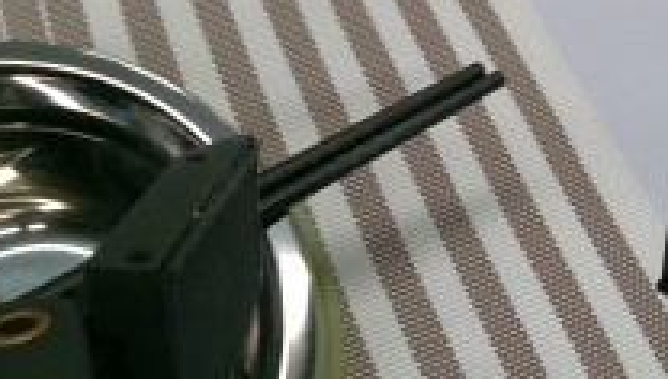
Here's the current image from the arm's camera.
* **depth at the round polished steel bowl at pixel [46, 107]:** 173 mm.
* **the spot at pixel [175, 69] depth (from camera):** 229 mm.
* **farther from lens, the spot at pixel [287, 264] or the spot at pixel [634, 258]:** The spot at pixel [634, 258].
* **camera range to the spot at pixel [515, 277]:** 209 mm.
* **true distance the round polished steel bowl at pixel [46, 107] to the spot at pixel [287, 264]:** 72 mm.
